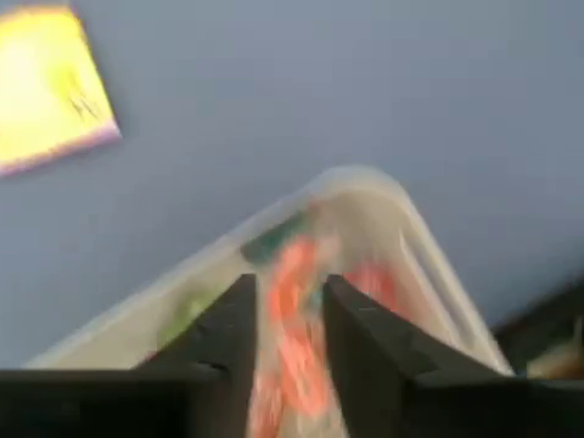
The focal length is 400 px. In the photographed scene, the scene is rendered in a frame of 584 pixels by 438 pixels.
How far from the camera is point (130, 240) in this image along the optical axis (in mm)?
223

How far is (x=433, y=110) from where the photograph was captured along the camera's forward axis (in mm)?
228

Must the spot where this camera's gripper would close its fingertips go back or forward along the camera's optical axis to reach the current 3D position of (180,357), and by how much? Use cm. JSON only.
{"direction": "back", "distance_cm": 5.1}

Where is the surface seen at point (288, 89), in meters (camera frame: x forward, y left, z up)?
(0.221, 0.002, 0.073)

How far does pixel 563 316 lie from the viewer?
23.1 centimetres

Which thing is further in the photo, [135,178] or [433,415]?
[135,178]

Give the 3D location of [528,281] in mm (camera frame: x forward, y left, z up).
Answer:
(241, -138, -37)

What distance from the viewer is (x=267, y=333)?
21.2cm

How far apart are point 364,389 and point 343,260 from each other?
142 mm

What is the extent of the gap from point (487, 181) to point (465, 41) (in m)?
0.079

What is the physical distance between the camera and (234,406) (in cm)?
6.1

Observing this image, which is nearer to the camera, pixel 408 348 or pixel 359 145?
pixel 408 348

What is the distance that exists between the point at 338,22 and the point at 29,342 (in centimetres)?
26.1

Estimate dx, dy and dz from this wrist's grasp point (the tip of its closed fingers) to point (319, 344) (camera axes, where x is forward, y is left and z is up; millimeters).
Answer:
(97, -13, -46)

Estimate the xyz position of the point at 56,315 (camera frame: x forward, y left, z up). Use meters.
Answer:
(0.224, 0.142, -0.058)

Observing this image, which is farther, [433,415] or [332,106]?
[332,106]

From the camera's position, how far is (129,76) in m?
0.213

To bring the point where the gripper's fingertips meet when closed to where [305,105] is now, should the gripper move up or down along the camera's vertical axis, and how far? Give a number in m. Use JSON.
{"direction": "up", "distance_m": 0.083}

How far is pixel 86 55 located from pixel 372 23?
0.157 meters

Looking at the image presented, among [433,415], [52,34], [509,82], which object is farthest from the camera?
[509,82]

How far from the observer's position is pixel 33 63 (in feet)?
0.654

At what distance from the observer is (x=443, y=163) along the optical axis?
9.10 inches

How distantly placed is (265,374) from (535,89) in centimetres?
21.8

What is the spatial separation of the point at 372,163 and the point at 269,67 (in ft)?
0.260

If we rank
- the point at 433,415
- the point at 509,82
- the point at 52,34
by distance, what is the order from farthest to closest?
the point at 509,82, the point at 52,34, the point at 433,415

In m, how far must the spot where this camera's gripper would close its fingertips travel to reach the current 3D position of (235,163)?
0.128

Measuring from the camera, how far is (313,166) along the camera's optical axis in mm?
226
